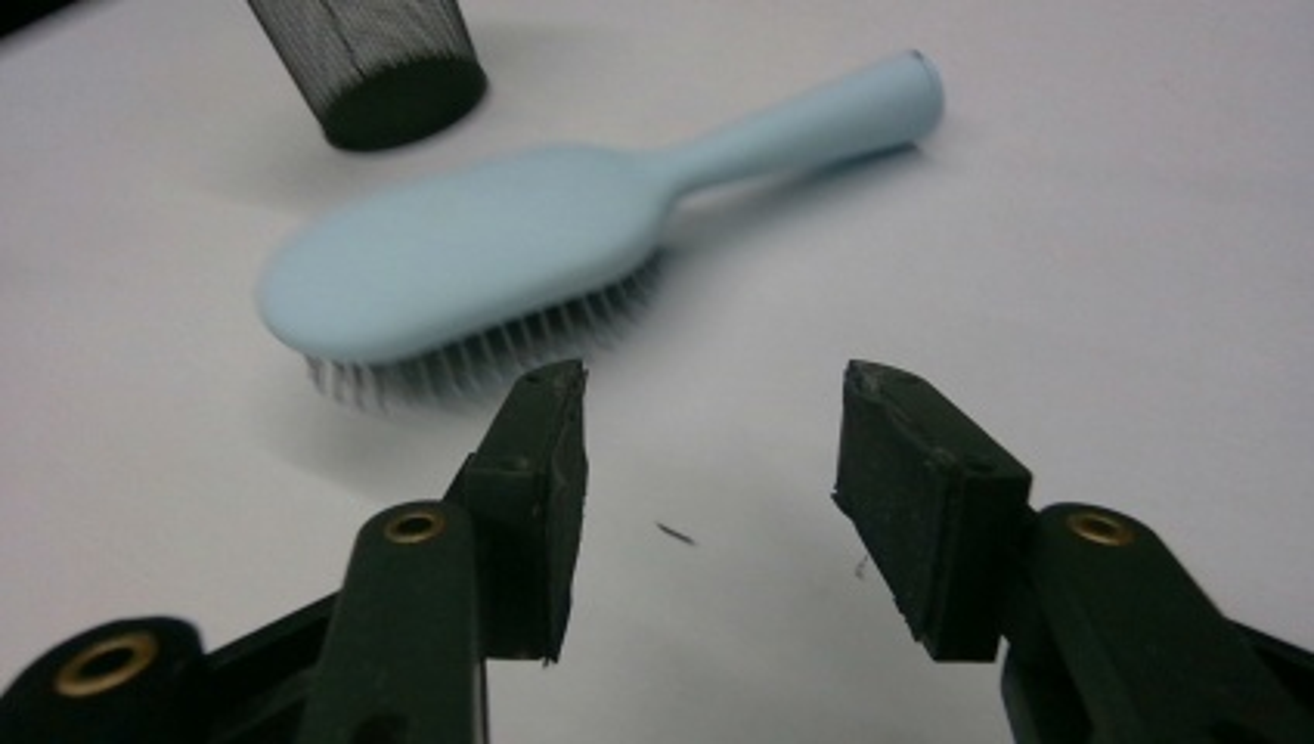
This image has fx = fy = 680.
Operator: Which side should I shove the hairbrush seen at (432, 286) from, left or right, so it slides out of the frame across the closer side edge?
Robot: right
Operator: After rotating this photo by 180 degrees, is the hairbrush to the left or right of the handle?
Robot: right
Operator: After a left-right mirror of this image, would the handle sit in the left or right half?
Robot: left
